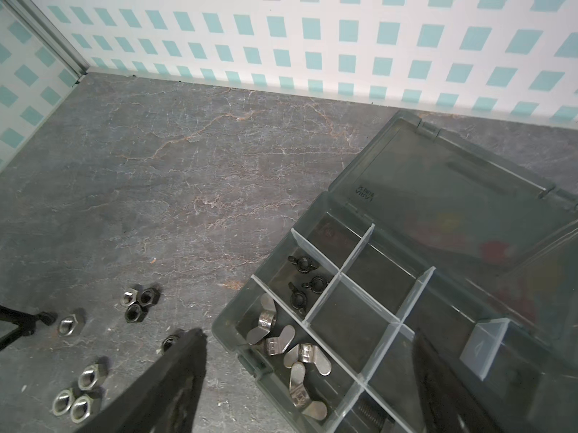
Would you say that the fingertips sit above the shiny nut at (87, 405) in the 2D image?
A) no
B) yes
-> B
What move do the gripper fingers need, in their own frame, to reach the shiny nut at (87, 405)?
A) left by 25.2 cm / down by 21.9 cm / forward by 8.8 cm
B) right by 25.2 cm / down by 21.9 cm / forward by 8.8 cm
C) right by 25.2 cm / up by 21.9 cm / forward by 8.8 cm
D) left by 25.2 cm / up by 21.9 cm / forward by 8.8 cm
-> A
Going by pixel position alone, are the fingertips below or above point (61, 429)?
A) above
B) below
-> A
